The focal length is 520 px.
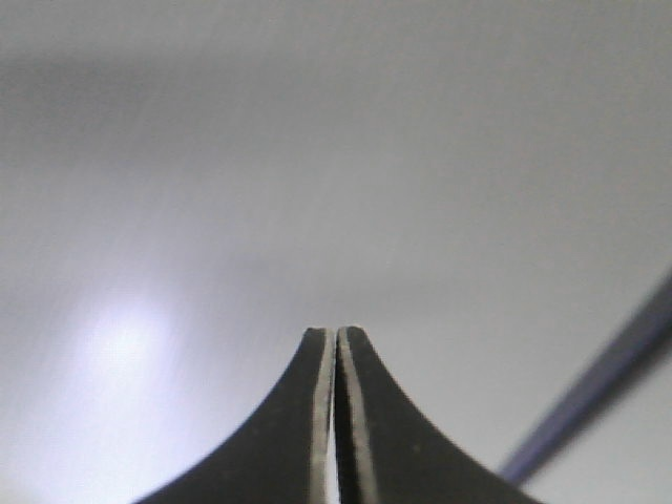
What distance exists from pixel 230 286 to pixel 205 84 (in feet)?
0.263

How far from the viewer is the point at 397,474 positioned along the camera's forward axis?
65 mm

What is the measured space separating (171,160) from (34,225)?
0.058m

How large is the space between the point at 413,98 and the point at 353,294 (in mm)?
84

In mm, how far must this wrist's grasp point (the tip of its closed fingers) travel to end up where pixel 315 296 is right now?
96

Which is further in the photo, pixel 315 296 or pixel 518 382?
pixel 518 382

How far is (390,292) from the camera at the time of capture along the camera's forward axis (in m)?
0.215

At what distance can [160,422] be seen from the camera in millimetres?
247

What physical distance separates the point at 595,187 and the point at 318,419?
15.4 centimetres

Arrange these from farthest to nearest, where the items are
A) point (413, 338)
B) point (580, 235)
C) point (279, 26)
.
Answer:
1. point (413, 338)
2. point (580, 235)
3. point (279, 26)

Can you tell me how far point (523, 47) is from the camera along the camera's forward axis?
16.7 cm

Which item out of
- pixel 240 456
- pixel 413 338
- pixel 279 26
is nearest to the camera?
pixel 240 456

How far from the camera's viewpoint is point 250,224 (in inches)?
7.82

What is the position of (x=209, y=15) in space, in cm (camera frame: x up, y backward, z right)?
(7.1, -16.7, -4.1)

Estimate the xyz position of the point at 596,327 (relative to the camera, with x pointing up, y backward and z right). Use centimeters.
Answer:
(-4.0, -23.2, 11.4)

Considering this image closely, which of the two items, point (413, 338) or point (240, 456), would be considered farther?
point (413, 338)

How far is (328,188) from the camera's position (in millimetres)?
191

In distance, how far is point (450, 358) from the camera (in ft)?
0.789

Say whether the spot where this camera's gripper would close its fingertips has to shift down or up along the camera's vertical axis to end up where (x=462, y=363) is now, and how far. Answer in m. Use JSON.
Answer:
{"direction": "down", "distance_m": 0.029}

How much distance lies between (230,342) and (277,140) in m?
0.094

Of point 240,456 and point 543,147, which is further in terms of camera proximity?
point 543,147

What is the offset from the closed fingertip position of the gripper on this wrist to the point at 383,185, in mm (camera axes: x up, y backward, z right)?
(49, -69, 16)

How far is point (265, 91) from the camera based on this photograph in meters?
0.177

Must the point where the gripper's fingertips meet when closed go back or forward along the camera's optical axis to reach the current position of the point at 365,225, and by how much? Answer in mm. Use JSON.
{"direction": "forward", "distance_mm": 76}

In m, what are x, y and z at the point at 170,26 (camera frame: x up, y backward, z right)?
(0.068, -0.169, -0.054)

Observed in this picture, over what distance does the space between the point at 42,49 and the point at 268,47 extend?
2.88 inches

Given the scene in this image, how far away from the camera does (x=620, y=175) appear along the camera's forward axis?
0.188m
